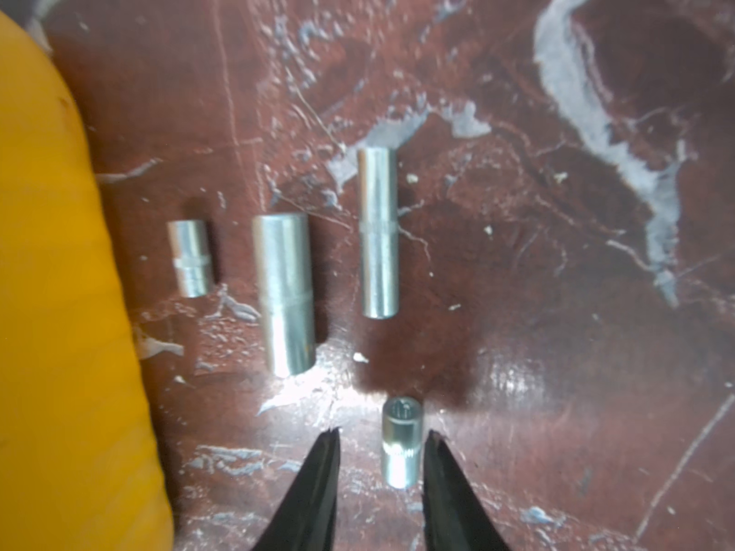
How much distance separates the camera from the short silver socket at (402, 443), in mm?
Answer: Around 103 millimeters.
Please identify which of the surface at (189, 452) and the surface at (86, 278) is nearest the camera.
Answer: The surface at (86, 278).
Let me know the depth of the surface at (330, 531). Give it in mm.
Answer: Around 86 millimeters.
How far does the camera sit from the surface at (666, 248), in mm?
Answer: Around 89 millimeters.
